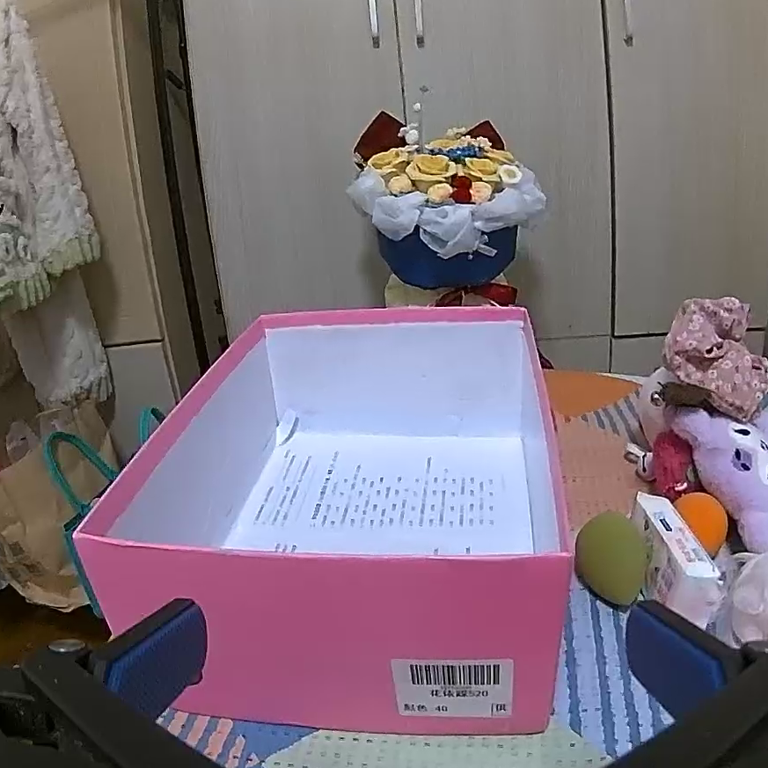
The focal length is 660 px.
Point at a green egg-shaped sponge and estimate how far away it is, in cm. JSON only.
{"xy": [610, 554], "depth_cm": 35.1}
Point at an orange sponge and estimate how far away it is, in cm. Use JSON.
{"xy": [707, 518], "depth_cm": 36.4}
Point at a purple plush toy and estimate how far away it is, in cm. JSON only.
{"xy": [746, 463], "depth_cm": 36.4}
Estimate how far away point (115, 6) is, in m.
0.925
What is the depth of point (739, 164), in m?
1.010
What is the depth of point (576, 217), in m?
1.063
